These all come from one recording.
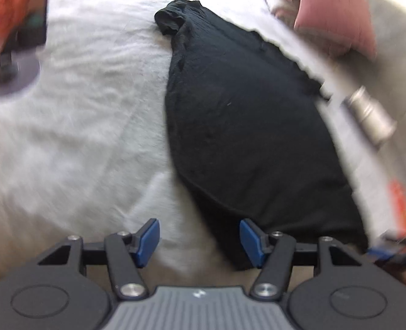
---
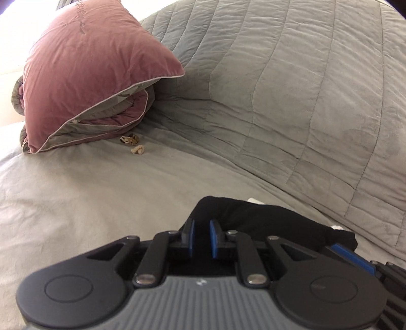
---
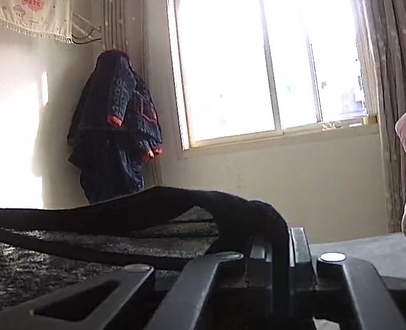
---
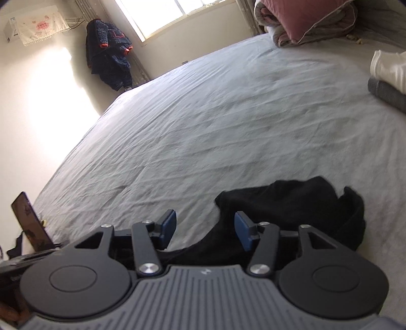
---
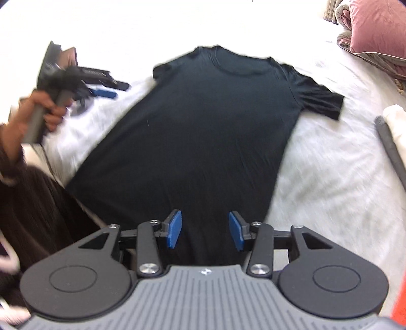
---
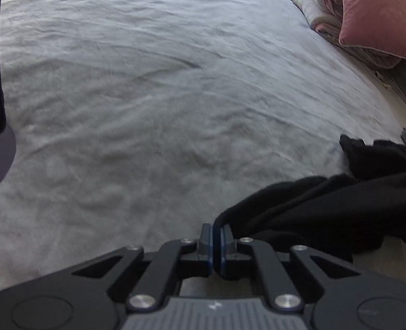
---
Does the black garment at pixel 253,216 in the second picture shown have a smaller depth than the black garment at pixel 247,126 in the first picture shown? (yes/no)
yes
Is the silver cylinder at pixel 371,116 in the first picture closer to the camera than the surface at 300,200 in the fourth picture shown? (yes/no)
no
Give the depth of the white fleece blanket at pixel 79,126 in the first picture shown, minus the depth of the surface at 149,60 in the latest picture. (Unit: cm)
-9.7 centimeters
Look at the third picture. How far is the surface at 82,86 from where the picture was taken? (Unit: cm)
approx. 304.5 centimeters
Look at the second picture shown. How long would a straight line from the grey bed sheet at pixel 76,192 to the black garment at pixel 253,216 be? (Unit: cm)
approx. 28.7 centimeters
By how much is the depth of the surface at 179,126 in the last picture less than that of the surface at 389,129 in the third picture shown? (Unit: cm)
212.8 centimeters
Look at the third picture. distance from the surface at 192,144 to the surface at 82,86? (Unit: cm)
approx. 93.6 centimeters
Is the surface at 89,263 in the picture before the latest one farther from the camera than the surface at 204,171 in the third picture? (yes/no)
no
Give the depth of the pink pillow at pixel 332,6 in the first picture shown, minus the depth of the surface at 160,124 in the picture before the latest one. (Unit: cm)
34.5 centimeters
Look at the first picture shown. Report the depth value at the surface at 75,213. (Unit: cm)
approx. 14.0 centimeters
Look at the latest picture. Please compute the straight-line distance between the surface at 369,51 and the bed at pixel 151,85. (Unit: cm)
approx. 110.6 centimeters
